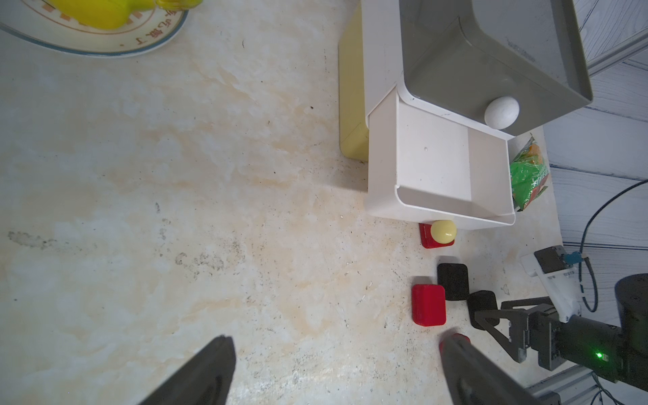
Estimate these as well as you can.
> Can you tell me whether pixel column 187, row 78 or pixel column 557, row 92 is closer to the camera?
pixel column 557, row 92
> How far into the scene is pixel column 116, row 118, counting from the camera, in cm?
24 cm
> What's the range from the camera to pixel column 116, row 314, in cm?
21 cm
> Depth reading at pixel column 477, row 354, in cm?
8 cm
> I'd like the distance from the camera to pixel column 122, row 370. (in cm)
21 cm
> Estimate the camera's range to pixel column 201, row 248. (in cm)
25 cm
> I'd like to know the distance between pixel column 116, row 314 and pixel column 116, row 118. (in cm)
18 cm
